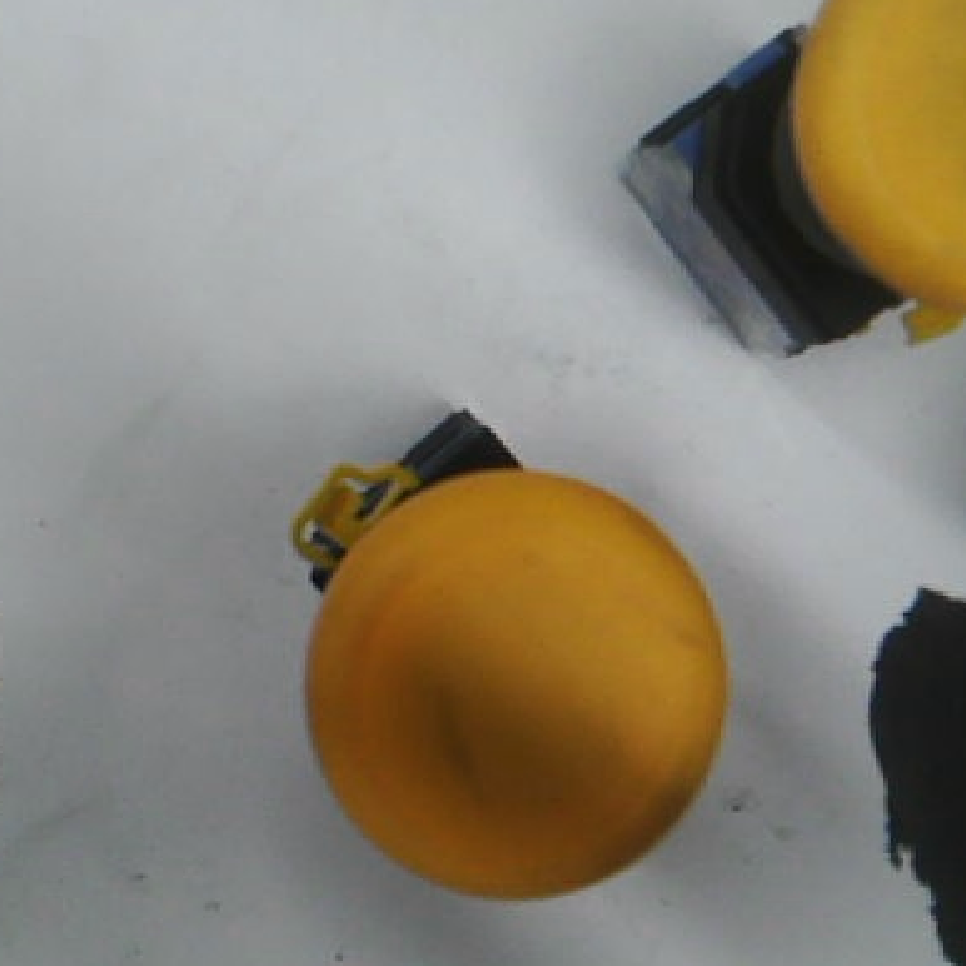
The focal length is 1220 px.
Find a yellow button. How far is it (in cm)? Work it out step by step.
Location: (519, 669)
Edge pixels: (357, 824), (672, 545)
Apparent span = √((672 − 357)² + (824 − 545)²) = 421 px
Actual span ≈ 3.8 cm
Distance = focal length × actual span ÷ apparent span = 1220 × 3.8 ÷ 421 = 11.0 cm
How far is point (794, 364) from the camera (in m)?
0.185
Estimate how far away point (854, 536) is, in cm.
18.6
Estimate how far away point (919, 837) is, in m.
0.098
